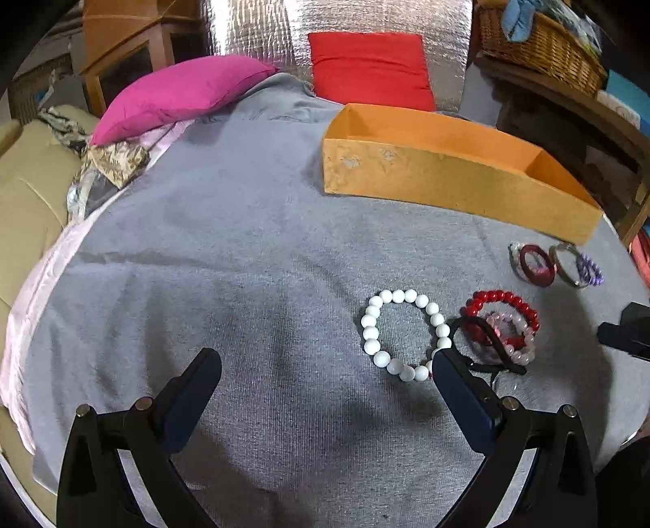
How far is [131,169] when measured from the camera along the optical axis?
39.1cm

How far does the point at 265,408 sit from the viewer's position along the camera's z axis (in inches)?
5.22

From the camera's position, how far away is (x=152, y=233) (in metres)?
0.239

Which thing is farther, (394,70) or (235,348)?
(394,70)

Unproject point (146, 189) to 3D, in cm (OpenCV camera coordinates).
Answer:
(-29.0, -14.5, 31.0)

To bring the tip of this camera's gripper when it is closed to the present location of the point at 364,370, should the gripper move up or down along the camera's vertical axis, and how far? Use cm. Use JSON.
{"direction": "down", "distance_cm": 2.2}

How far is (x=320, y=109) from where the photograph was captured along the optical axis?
1.514ft

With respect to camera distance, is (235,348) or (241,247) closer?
(235,348)

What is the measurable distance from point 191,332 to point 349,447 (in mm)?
133

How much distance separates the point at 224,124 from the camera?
1.391ft

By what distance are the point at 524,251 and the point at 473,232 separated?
0.057 m

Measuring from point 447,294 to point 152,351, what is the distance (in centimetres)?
23.0

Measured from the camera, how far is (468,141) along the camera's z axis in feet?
0.999

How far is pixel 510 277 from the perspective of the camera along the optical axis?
0.584 ft

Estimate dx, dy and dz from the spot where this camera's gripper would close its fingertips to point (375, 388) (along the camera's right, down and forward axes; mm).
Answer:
(31, 31, 7)

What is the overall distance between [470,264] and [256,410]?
0.654 ft

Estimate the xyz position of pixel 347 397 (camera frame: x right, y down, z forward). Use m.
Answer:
(0.014, 0.070, 0.136)

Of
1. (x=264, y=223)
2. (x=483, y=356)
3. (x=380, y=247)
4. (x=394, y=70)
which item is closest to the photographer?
(x=483, y=356)

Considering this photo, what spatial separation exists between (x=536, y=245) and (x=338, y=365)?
0.748ft

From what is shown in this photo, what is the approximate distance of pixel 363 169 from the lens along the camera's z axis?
0.735 ft

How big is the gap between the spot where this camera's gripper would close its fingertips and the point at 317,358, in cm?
2.6

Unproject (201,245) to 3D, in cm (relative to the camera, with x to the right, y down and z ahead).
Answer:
(-12.0, -3.2, 22.0)

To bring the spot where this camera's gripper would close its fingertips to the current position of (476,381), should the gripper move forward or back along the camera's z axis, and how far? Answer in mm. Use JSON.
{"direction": "back", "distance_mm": 54}

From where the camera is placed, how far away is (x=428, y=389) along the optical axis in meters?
0.134

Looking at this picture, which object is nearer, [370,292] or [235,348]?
[235,348]

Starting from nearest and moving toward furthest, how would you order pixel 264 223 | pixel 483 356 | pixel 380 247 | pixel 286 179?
pixel 483 356 → pixel 380 247 → pixel 264 223 → pixel 286 179

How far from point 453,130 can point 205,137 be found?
18.19 inches
